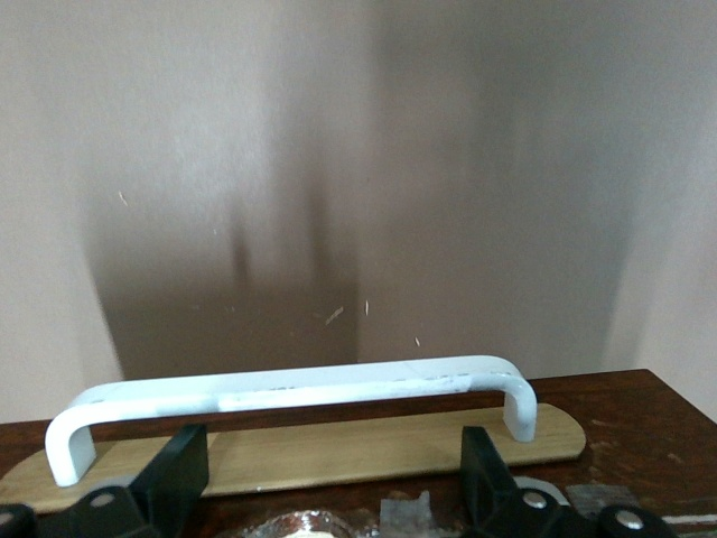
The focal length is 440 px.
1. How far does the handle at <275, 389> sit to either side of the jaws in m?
0.020 left
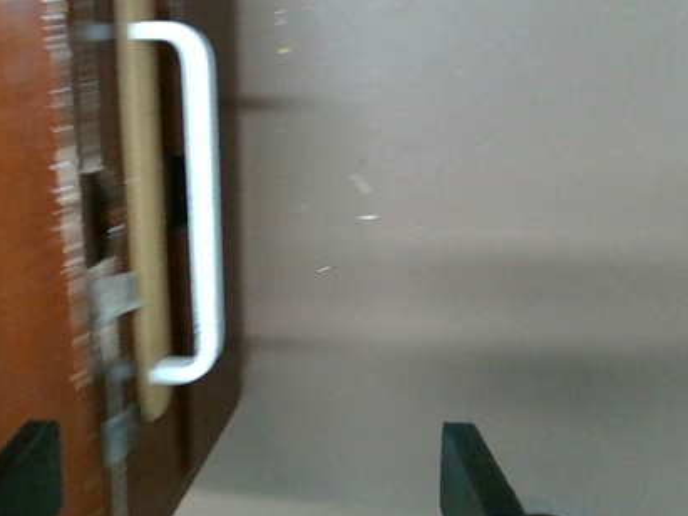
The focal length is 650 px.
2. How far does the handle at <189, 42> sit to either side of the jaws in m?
0.034 left
